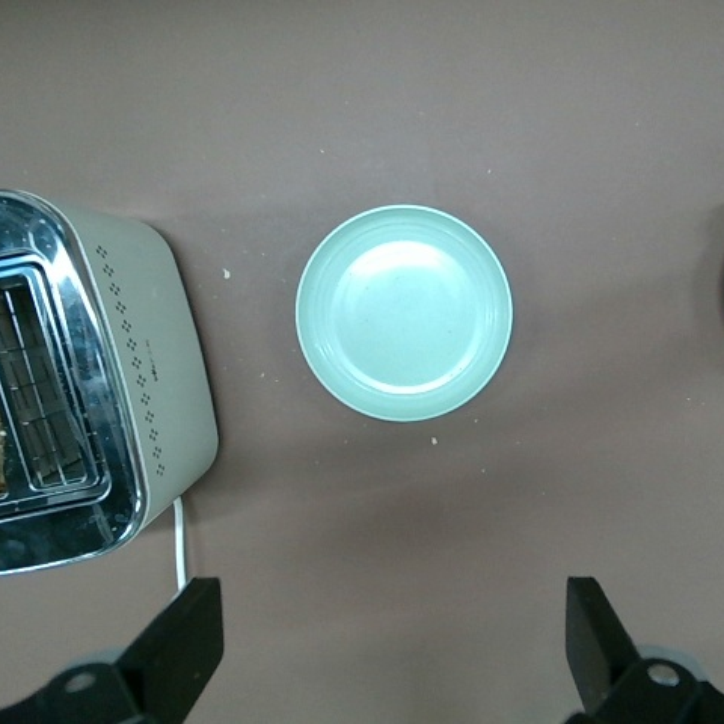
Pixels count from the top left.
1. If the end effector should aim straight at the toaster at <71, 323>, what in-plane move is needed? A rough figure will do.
Left 22 cm, up 7 cm.
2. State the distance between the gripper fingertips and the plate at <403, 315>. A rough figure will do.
41 cm.
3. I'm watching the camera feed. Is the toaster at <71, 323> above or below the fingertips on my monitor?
Above.
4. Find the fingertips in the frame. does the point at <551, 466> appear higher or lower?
Higher.
